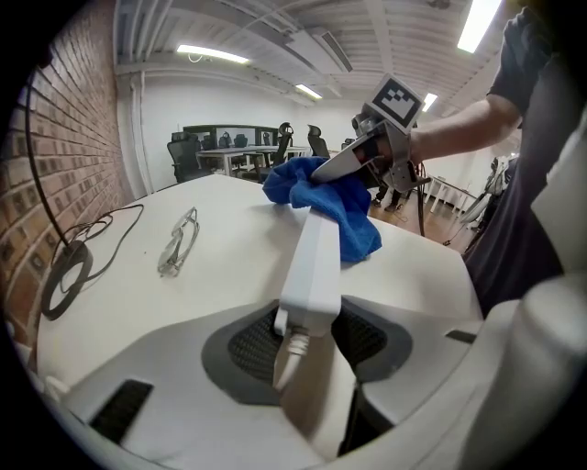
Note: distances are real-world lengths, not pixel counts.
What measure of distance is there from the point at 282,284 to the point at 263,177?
189.6 centimetres

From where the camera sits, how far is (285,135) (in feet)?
5.233

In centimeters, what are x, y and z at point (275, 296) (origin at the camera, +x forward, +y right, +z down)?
(12.1, -2.8, 6.4)

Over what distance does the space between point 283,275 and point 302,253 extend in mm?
57

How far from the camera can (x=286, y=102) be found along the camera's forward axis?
3763 millimetres

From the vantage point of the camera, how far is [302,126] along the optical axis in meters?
4.419

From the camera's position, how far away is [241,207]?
0.862 feet

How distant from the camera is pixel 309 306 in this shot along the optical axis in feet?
0.238

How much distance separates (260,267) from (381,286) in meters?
0.137

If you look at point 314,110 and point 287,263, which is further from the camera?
point 314,110

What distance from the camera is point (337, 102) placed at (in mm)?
3693

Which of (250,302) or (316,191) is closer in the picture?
(250,302)

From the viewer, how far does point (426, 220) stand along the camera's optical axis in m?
2.361

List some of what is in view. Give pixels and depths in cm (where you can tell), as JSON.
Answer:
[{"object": "cloth", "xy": [341, 197]}, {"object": "long white power strip", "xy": [312, 267], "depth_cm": 9.3}]

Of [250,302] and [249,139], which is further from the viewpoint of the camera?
[249,139]

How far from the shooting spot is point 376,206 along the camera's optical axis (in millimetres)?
2543

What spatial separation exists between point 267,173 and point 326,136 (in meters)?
3.634

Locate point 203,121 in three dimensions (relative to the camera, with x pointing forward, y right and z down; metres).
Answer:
(2.354, -2.437, -2.590)
